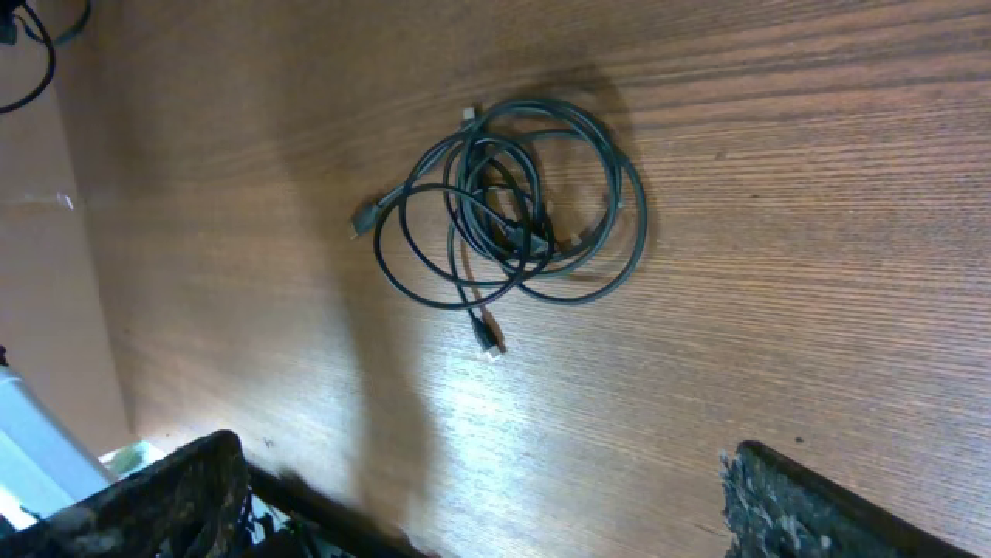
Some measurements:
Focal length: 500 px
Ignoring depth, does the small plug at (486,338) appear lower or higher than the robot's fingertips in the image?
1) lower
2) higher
2) higher
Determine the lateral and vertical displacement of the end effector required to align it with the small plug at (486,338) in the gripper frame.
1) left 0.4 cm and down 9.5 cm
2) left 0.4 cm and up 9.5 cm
1) left 0.4 cm and down 9.5 cm
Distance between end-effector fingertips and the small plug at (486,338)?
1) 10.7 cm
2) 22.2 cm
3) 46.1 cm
2) 22.2 cm
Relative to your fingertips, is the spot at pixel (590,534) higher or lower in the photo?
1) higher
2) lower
2) lower
